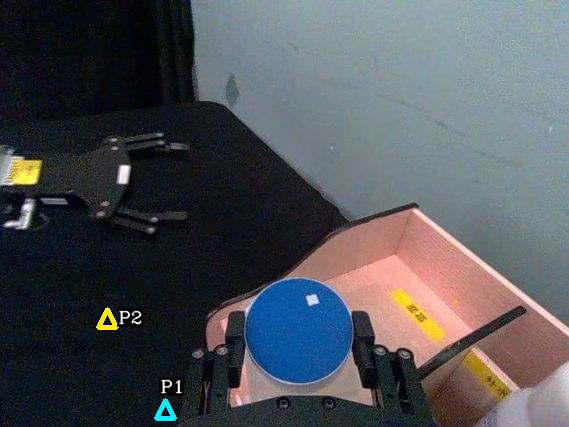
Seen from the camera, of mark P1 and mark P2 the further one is mark P2.
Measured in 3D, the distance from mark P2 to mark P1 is 0.12 m.
